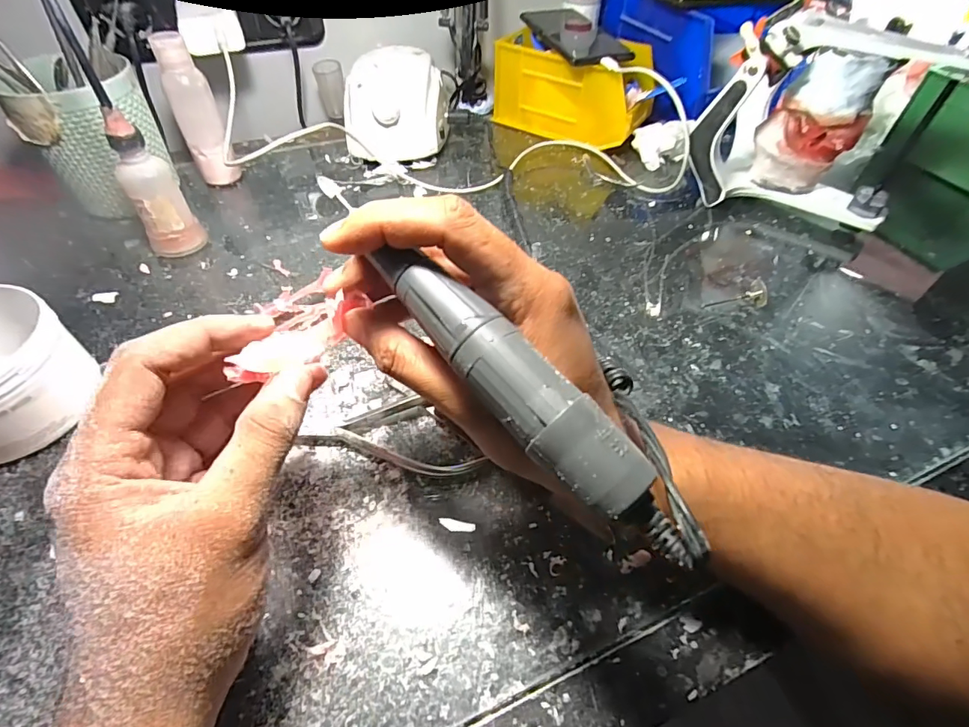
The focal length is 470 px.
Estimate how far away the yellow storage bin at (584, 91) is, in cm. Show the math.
Edges: (493, 86), (655, 86)
Actual size ≈ 19.0 cm
Size in the image = 655 - 493 = 162 px
Distance = focal length × actual size / size in the image = 470 × 19.0 / 162 = 55.1 cm
